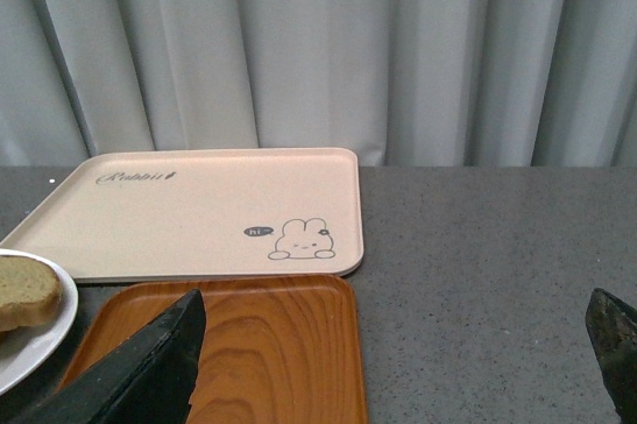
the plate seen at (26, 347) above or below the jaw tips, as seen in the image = below
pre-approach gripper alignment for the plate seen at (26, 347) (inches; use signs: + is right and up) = [-10, -9]
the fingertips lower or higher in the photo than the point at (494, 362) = higher
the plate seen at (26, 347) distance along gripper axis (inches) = 7
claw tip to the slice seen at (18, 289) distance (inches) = 15
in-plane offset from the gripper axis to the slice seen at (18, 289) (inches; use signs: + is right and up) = [-11, -7]
